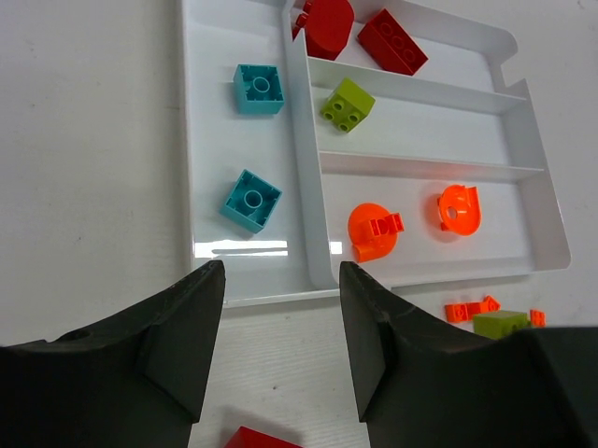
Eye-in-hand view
Which way along the image's horizontal axis does the translucent orange round lego at 460,209 need to go to meet the lime green brick at 349,103? Reply with left or right. -> left
Measured against the white tray at 465,130, does the lime green brick at 349,103 sit left or right in the frame? -> left
